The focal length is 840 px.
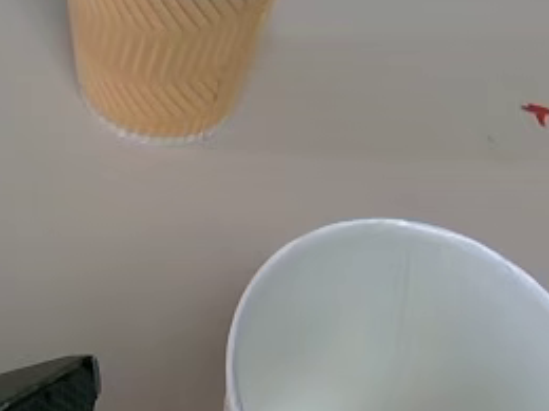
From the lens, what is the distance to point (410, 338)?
0.19 meters

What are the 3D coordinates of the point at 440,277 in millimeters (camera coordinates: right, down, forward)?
(34, 15, 173)

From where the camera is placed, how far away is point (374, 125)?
31.4cm

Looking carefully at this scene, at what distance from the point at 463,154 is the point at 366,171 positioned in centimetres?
4.0

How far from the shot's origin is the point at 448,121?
0.32 meters

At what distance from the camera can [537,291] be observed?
163 mm

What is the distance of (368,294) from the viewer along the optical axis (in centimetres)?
17.8

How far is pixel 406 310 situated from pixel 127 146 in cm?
13.4

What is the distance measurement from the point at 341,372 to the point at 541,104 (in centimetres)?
18.5

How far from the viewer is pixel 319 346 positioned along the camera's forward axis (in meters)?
0.19

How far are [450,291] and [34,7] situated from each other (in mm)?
215

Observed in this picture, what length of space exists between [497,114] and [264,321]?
19.6 centimetres

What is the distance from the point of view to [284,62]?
328 mm

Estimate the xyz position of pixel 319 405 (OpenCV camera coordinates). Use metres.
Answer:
(0.012, 0.051, 0.207)

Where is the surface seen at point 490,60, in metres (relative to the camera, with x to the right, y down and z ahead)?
(0.089, -0.059, 0.351)

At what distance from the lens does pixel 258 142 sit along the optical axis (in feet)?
0.98

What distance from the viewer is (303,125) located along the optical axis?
0.31 meters
